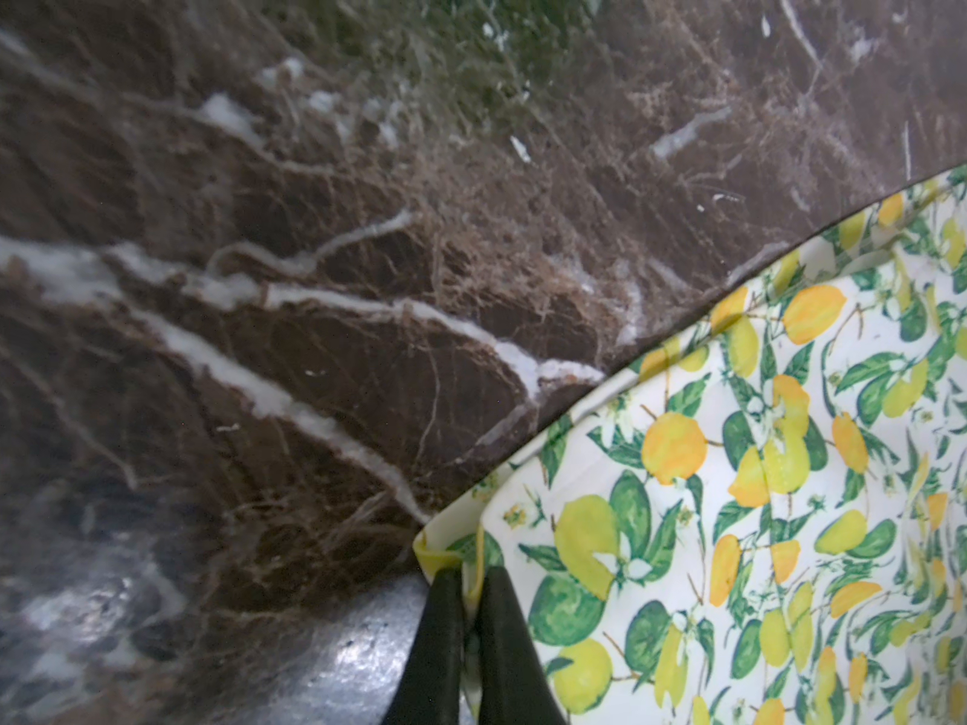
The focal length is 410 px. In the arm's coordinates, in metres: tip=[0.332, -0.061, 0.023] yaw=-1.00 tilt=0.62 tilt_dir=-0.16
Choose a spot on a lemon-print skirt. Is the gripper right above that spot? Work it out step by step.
Lemon-print skirt: at (766, 534)
Spot straight below the gripper: (451, 569)
Gap right in the image ≈ 0.124 m
Gap up in the image ≈ -0.012 m (measured parallel to the ground, though from here the point appears above the landing spot)
Image right, in the arm's axes = (cos(yaw), sin(yaw)) = (cos(-1.00), sin(-1.00)) = (0.540, -0.841)
Image up, in the arm's axes = (-sin(yaw), cos(yaw)) = (0.841, 0.540)
Move = gap right × image right + gap up × image up = 0.124 × (0.540, -0.841) + (-0.012) × (0.841, 0.540) = (0.057, -0.111) m
Goal = tip + move = (0.332, -0.061) + (0.057, -0.111) = (0.389, -0.172) m
Length of the move = √(0.057² + (-0.111)²) = 0.125 m
Lined up (within 0.02 m)? 0.125 ≥ 0.02, so no
